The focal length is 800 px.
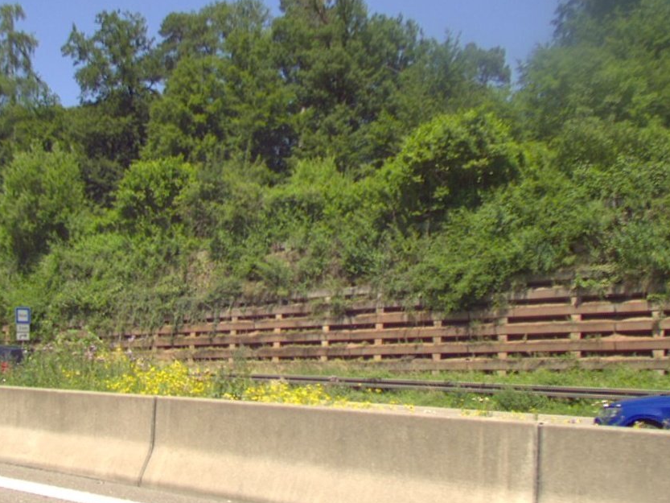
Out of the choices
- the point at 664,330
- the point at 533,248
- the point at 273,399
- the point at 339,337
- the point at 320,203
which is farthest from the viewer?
the point at 320,203

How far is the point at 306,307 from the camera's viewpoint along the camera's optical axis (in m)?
34.0

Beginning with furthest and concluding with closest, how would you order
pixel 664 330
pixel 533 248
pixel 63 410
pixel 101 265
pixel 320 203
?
1. pixel 101 265
2. pixel 320 203
3. pixel 533 248
4. pixel 664 330
5. pixel 63 410

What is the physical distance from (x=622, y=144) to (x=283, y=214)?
13.6m

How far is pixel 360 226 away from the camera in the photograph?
3412 cm

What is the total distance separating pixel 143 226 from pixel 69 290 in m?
5.56

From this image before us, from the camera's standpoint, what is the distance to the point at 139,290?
39.3 metres

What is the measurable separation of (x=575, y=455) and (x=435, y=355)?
25.6m

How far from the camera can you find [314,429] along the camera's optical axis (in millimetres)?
6457

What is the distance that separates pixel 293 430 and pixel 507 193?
26.0 m

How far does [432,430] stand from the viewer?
594 centimetres

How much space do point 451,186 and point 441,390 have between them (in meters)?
9.21

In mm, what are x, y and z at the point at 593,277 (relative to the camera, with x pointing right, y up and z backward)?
(8322, -885, -28724)

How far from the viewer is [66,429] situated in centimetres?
785

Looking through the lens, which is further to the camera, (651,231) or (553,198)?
(553,198)

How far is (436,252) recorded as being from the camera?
1260 inches

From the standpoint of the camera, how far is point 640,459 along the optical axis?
525 centimetres

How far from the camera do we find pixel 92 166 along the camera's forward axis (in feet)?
242

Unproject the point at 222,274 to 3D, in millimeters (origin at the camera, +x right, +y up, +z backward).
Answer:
(-5275, -1022, -37282)

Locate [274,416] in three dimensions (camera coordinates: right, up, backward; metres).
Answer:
(-0.50, -1.34, -6.68)

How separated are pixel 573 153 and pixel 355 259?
28.5 ft

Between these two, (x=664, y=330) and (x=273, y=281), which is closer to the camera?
(x=664, y=330)

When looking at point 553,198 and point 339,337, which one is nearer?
point 553,198
